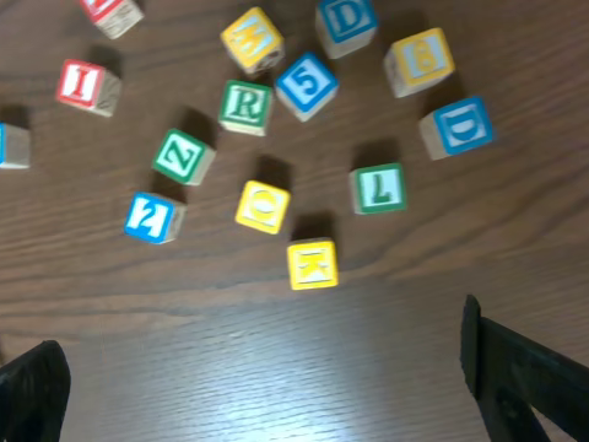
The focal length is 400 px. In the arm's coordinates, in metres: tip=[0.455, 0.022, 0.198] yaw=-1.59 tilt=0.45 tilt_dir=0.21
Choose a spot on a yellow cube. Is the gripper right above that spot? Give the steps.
Yellow cube: pixel (312, 253)
Where the gripper would land: (284, 269)
Gap right in the picture ≈ 0.020 m
Gap up in the picture ≈ 0.014 m
Picture right, in the arm's axes = (cos(yaw), sin(yaw)) = (cos(-1.59), sin(-1.59)) = (-0.019, -1.000)
Picture up, in the arm's axes = (-sin(yaw), cos(yaw)) = (1.000, -0.019)
Move = gap right × picture right + gap up × picture up = 0.020 × (-0.019, -1.000) + 0.014 × (1.000, -0.019) = (0.014, -0.020) m
Goal = tip + move = (0.455, 0.022) + (0.014, -0.020) = (0.469, 0.002) m
Length of the move = √(0.014² + (-0.020)²) = 0.024 m
Lined up (within 0.02 m)? 0.024 ≥ 0.02, so no
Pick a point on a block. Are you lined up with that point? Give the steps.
Block: pixel (307, 85)
Where the gripper would land: (284, 269)
Gap right in the picture ≈ 0.017 m
Gap up in the picture ≈ 0.126 m
Picture right, in the arm's axes = (cos(yaw), sin(yaw)) = (cos(-1.59), sin(-1.59)) = (-0.019, -1.000)
Picture up, in the arm's axes = (-sin(yaw), cos(yaw)) = (1.000, -0.019)
Move = gap right × picture right + gap up × picture up = 0.017 × (-0.019, -1.000) + 0.126 × (1.000, -0.019) = (0.126, -0.019) m
Goal = tip + move = (0.455, 0.022) + (0.126, -0.019) = (0.581, 0.003) m
Length of the move = √(0.126² + (-0.019)²) = 0.127 m
Lined up (within 0.02 m)? 0.127 ≥ 0.02, so no
